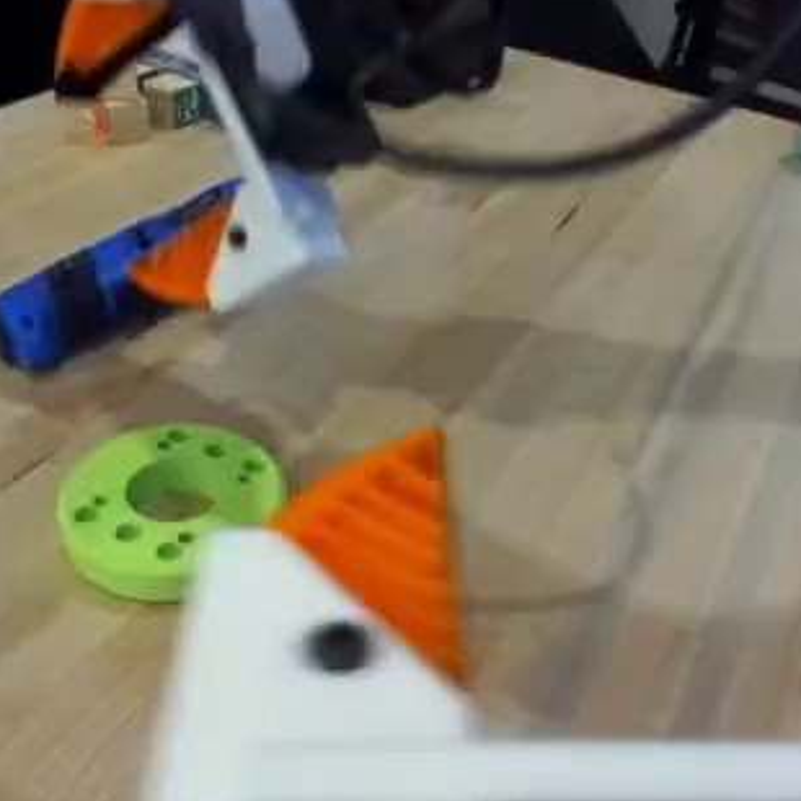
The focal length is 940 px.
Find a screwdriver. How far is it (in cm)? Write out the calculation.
Position in the image: (99, 293)
Endpoints: (102, 238), (144, 326)
Span in the image = √((144 − 102)² + (326 − 238)²) = 98 px
Actual span ≈ 4.9 cm
Distance = focal length × actual span ÷ span in the image = 940 × 4.9 ÷ 98 = 47.0 cm
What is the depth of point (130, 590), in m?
0.348
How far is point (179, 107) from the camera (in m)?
0.700
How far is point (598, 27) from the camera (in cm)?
184.2
